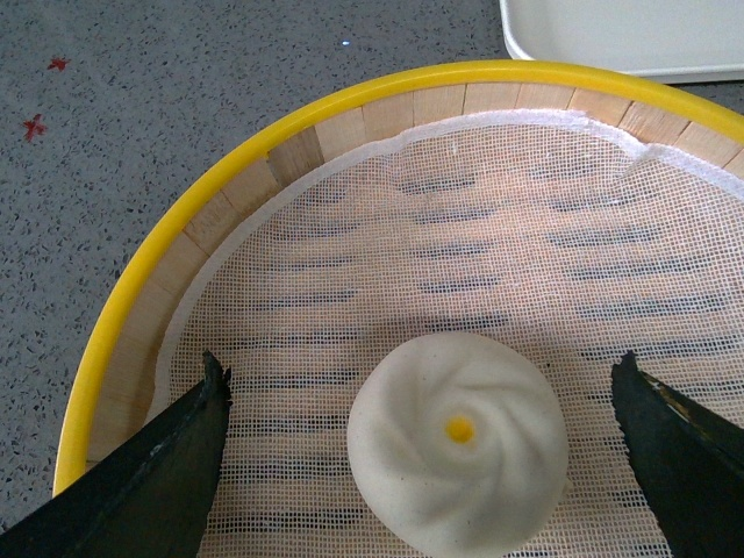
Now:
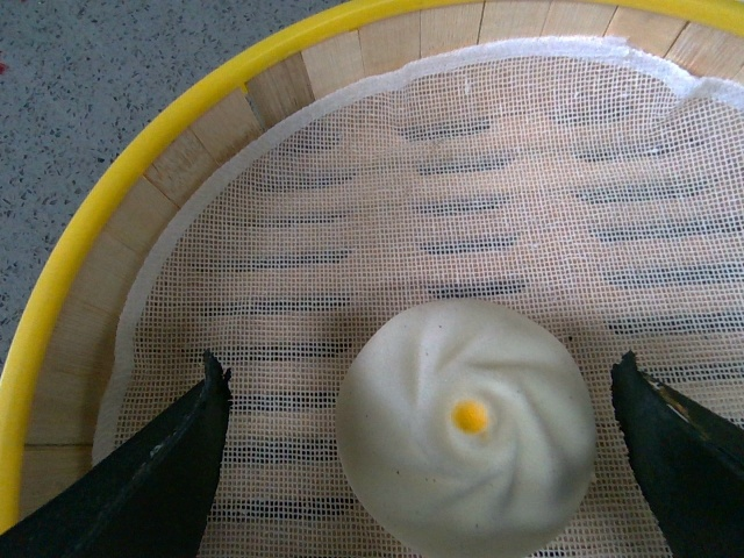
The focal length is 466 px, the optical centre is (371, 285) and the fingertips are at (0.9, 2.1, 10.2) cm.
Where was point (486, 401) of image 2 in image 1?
[474, 417]
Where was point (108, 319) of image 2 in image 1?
[148, 352]
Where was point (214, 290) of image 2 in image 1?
[238, 326]
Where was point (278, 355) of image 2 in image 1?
[295, 383]
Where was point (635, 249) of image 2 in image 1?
[602, 286]
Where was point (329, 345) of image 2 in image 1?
[339, 374]
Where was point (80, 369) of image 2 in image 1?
[126, 396]
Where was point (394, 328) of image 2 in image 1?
[396, 357]
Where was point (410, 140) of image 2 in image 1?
[407, 194]
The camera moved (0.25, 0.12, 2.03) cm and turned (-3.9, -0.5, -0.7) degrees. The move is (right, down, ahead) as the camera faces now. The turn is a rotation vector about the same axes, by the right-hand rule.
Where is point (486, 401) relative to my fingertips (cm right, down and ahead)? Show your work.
Match in image 1: (474, 417)
Lens distortion: small
Without the rotation = (474, 417) rotated by (3.9, 0.5, 0.7) degrees = (475, 385)
Parallax in y = 385 - 401 = -16 px
Pixels from centre = 385 - 285 = 100 px
Depth = (focal length * move down - pixels from centre * move ahead) / parallax = (466 * 0.12 - 100 * 2.03) / (-16) = (55.92 - 203) / (-16) = -147.08 / (-16) = 9.2 cm
Right of the camera = (x - centre x) * depth / focal length = (486 - 371) * 9.2 / 466 = 2.3 cm
Down from the camera = (y - centre y) * depth / focal length = (401 - 285) * 9.2 / 466 = 2.3 cm
Offset = (right, down, depth) - fingertips = (2.3, 2.3, 9.2) - (0.9, 2.1, 10.2) = (1.4, 0.2, -1.0) cm
Would the fingertips close on that exact spot? yes
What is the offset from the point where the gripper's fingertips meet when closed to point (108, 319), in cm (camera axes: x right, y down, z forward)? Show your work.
Match in image 1: (148, 352)
Lens distortion: small
Without the rotation = (148, 352) rotated by (3.9, 0.5, 0.7) degrees = (154, 317)
Parallax in x = 154 - 108 = 46 px
Pixels from centre = 154 - 371 = -217 px
Depth = (focal length * move right - pixels from centre * move ahead) / parallax = (466 * 0.25 - (-217) * 2.03) / 46 = (116.5 - (-440.51)) / 46 = 557.01 / 46 = 12.1 cm
Right of the camera = (x - centre x) * depth / focal length = (108 - 371) * 12.1 / 466 = -6.8 cm
Down from the camera = (y - centre y) * depth / focal length = (319 - 285) * 12.1 / 466 = 0.9 cm
Offset = (right, down, depth) - fingertips = (-6.8, 0.9, 12.1) - (0.9, 2.1, 10.2) = (-7.7, -1.2, 1.9) cm
Would the fingertips close on that exact spot? no
